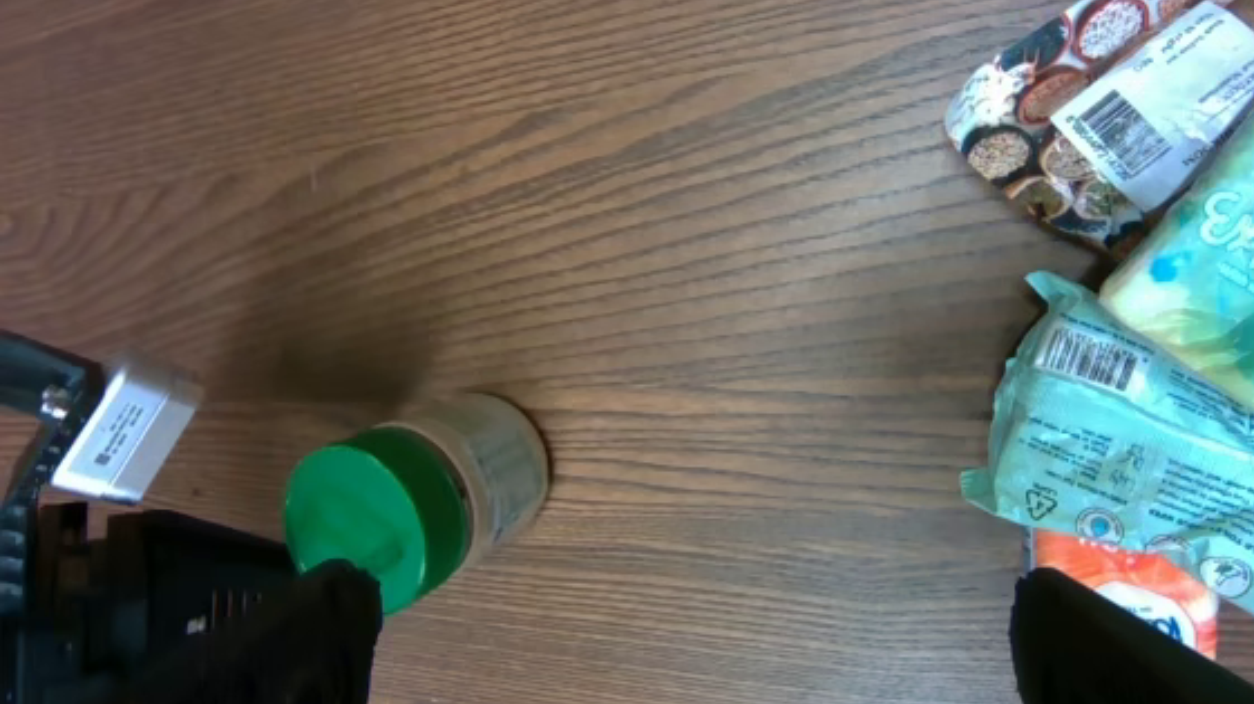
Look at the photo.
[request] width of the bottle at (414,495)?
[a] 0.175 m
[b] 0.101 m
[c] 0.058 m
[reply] c
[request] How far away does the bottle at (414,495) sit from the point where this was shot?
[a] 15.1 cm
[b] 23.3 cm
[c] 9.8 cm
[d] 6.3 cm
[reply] b
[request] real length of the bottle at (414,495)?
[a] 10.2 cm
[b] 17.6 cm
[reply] a
